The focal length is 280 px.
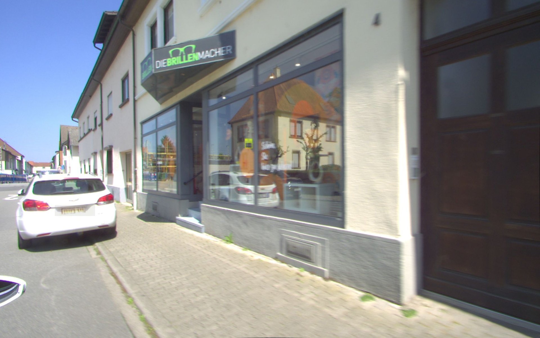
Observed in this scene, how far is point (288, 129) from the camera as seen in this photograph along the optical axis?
526cm

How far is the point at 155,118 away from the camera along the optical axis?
30.7ft

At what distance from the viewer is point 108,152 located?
1619cm

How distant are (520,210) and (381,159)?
1.25 m

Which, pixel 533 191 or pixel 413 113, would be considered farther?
pixel 413 113

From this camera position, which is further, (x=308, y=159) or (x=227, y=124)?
(x=227, y=124)

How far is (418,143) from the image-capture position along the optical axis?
299 cm

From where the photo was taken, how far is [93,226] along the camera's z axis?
578 cm

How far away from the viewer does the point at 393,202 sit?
2.94 metres

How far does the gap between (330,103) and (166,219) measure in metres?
6.14

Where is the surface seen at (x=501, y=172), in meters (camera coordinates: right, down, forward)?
(2.13, -0.01, 2.54)

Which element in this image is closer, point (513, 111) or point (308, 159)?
point (513, 111)

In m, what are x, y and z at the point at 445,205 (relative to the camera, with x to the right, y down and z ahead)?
(1.83, 0.31, 2.89)

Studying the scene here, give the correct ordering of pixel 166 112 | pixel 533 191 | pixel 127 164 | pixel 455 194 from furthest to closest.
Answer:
pixel 127 164
pixel 166 112
pixel 455 194
pixel 533 191

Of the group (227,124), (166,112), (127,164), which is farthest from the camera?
(127,164)

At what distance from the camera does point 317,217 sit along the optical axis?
3.99m

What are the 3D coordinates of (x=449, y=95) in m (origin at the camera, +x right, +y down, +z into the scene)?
(2.34, -0.99, 3.60)

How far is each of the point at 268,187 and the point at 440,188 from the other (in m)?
2.93

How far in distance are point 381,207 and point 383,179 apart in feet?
0.96

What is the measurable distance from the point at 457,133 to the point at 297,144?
270cm

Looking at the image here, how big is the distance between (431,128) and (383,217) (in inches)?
41.9

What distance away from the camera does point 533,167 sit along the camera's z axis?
2.40m

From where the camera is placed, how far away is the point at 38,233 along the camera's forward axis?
523 cm
